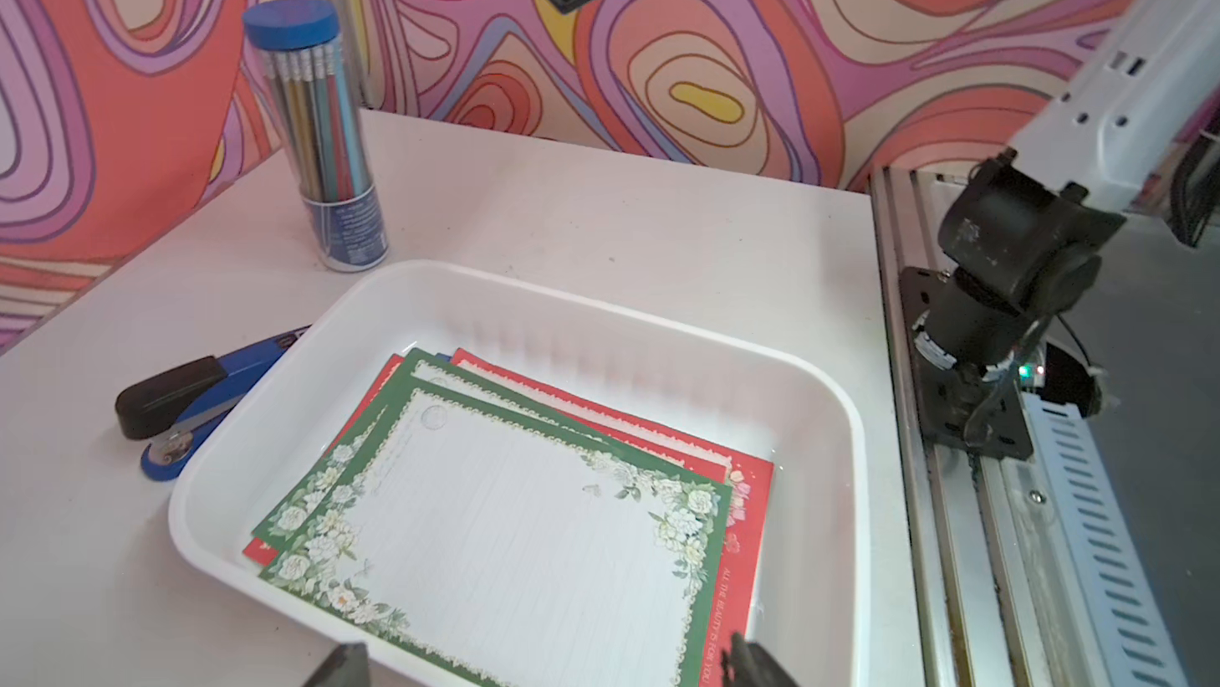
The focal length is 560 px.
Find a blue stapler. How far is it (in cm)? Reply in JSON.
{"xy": [171, 407], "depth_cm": 36.8}
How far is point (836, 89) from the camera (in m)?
0.644
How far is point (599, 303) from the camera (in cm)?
40.5
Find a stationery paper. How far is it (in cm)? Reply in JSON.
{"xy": [511, 543], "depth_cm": 35.3}
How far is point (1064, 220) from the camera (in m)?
0.339
